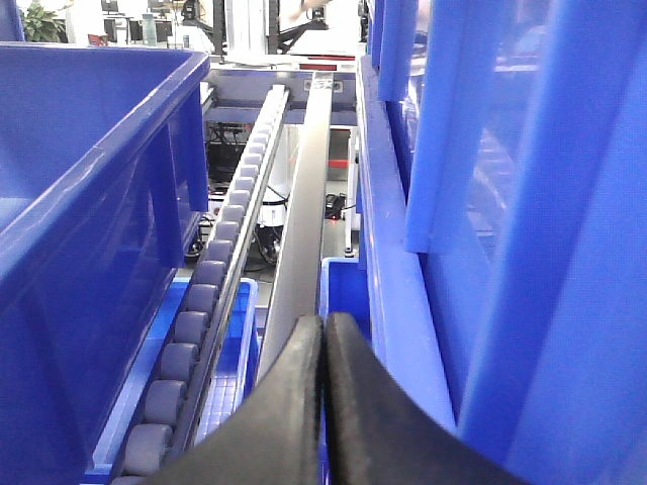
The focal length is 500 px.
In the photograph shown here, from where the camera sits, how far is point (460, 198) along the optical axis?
7.40 inches

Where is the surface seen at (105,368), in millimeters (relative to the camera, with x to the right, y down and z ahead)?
(-134, 88, 309)

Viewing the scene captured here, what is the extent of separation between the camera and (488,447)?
0.136m

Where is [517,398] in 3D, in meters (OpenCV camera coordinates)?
(0.053, 0.047, 0.137)

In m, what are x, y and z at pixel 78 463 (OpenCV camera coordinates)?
(-0.145, 0.141, 0.297)

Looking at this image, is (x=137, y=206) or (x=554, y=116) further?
(x=137, y=206)

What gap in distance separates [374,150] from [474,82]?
136mm

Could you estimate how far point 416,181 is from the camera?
0.195 metres

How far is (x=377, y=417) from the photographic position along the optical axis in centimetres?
7.4

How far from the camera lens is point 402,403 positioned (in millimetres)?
79

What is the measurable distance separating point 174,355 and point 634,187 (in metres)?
0.365

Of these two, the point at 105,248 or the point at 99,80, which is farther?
the point at 99,80

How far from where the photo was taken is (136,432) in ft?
1.130

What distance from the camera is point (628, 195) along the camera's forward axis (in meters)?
0.100

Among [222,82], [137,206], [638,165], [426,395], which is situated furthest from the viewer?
[222,82]

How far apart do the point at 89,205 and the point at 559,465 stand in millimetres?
226

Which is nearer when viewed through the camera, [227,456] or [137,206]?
[227,456]

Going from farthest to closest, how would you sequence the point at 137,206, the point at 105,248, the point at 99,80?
the point at 99,80 > the point at 137,206 > the point at 105,248

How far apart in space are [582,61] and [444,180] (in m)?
0.091

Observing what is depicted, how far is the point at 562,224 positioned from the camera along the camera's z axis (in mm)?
114

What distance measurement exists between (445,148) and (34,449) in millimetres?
225

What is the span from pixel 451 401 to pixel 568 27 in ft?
0.336

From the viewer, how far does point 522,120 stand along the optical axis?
0.152m
